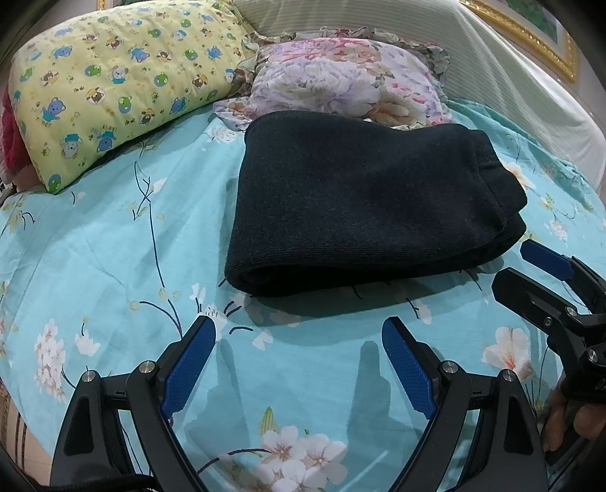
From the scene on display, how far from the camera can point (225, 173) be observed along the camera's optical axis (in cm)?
23.9

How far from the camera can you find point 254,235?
0.12m

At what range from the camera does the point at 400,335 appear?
0.309ft

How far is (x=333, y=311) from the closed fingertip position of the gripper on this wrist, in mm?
24

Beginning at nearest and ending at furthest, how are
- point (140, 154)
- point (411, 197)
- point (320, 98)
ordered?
point (411, 197), point (140, 154), point (320, 98)

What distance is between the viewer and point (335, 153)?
0.519 ft

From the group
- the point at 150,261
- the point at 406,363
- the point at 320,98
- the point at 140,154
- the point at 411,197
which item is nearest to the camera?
the point at 406,363

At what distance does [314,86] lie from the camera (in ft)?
1.03

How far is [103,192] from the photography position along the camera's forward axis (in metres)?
0.21

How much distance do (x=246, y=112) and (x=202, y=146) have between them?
14.3 centimetres

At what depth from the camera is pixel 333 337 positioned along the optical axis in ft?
0.42

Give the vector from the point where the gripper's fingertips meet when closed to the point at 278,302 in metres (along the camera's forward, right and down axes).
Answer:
(0.014, -0.012, -0.004)

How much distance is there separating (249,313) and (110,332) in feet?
0.35

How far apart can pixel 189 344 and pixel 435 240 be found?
0.14 m

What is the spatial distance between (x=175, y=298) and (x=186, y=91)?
1.139 feet

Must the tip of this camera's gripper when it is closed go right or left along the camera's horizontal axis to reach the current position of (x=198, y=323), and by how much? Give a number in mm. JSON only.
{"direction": "left", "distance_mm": 46}

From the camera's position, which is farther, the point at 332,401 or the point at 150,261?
the point at 150,261

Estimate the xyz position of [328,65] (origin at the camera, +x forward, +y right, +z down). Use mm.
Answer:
(315, 54, -339)

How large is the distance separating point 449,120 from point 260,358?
0.50 metres

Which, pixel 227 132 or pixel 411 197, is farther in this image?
pixel 227 132

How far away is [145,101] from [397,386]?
0.43 meters

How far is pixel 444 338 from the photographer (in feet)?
0.41

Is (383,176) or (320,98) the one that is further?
(320,98)

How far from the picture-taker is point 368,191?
0.464 ft

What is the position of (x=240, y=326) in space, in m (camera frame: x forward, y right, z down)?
(0.131, -0.034, 0.042)

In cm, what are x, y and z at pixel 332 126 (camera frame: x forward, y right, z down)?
(16.2, 2.7, -10.0)

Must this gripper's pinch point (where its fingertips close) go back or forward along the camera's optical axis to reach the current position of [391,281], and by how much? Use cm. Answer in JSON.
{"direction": "forward", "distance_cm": 2.5}
